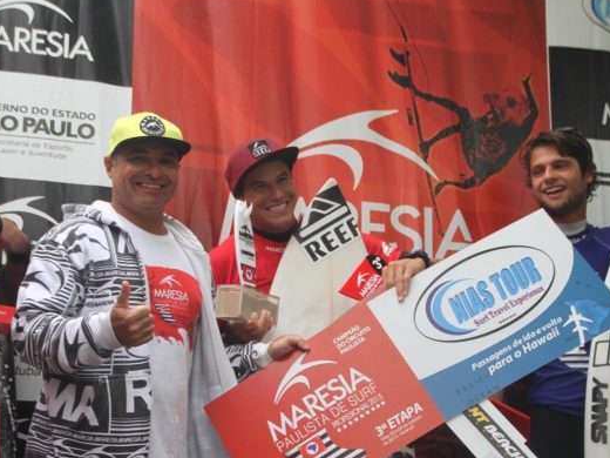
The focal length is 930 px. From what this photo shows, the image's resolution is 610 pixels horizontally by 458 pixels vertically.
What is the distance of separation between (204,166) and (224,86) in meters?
0.31

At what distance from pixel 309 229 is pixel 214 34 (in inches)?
35.2

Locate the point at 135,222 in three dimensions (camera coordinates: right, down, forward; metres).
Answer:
(-0.46, -0.02, 2.52)

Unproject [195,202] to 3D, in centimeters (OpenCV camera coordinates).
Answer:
(-39, -9, 332)

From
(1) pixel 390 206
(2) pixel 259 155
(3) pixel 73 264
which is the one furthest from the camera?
(1) pixel 390 206

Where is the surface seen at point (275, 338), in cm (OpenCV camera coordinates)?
(-9, 33, 279)

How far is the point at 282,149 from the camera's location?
300 centimetres

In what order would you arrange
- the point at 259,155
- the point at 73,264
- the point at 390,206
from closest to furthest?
the point at 73,264, the point at 259,155, the point at 390,206

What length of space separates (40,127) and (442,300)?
1.55 m

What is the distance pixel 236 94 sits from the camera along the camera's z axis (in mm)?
3410

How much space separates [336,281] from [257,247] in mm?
278

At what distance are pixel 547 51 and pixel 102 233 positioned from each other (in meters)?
2.18

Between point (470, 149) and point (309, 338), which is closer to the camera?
point (309, 338)

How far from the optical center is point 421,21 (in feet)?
12.1

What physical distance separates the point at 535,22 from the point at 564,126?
436mm

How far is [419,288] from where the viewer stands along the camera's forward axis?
2.43m

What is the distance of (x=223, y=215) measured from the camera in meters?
3.33

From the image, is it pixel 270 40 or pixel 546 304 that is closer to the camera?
pixel 546 304

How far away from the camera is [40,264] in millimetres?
2292

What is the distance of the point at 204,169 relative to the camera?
334 centimetres

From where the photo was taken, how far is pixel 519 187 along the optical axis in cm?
371

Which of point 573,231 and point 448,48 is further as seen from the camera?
point 448,48

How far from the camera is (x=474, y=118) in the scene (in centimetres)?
369
